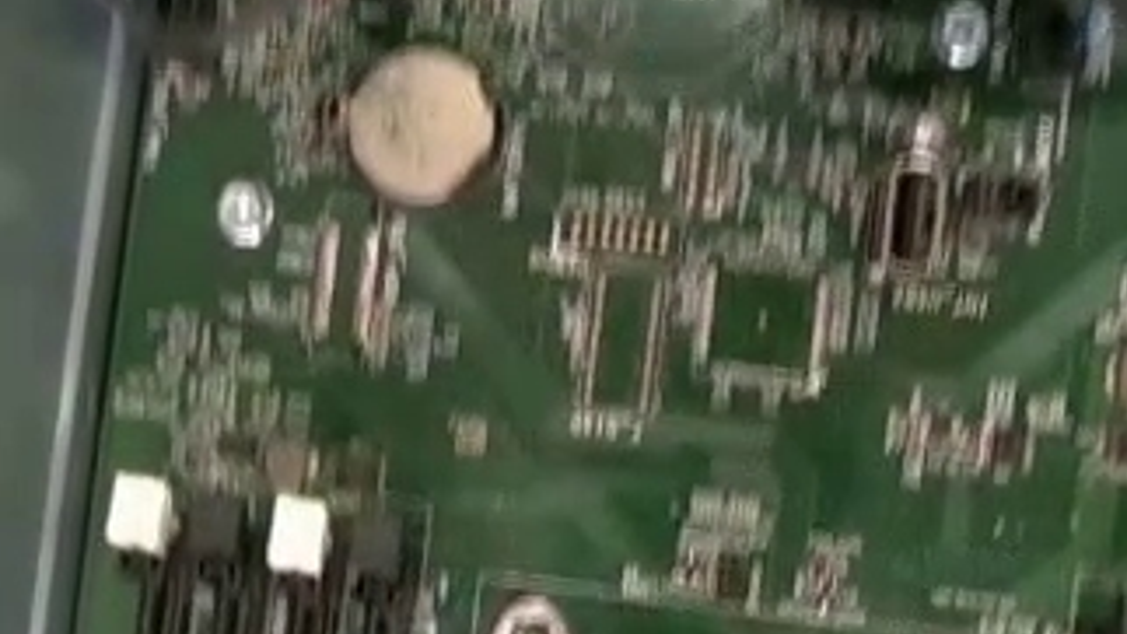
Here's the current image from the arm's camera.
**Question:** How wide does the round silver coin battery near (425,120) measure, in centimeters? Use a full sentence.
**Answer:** For the round silver coin battery near (425,120), the width is 2.1 centimeters.

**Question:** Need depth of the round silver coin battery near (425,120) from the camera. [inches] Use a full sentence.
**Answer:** The distance between the lens and the round silver coin battery near (425,120) is 7.3 inches.

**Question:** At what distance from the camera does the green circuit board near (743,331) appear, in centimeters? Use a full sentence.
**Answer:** The camera sees the green circuit board near (743,331) at a depth of 18.8 centimeters.

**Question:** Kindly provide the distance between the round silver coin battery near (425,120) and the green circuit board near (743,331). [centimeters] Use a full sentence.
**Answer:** As the crow flies, the round silver coin battery near (425,120) to the green circuit board near (743,331) is 5.1 centimeters.

